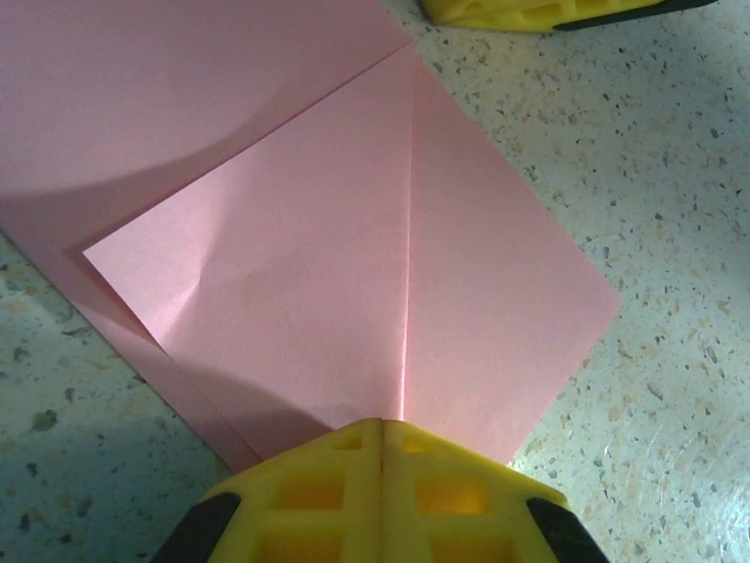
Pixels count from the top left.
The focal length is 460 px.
### What's the planar correction from the current tool axis to the paper at (352, 235)? I need it in centimetres. Round it. Leave out the unit. Positive means left and down.
+1, -4

### Forward gap along the tool axis between gripper tips and the paper at (352, 235)? I need it in centimetres. Round it. Leave out the unit.
3

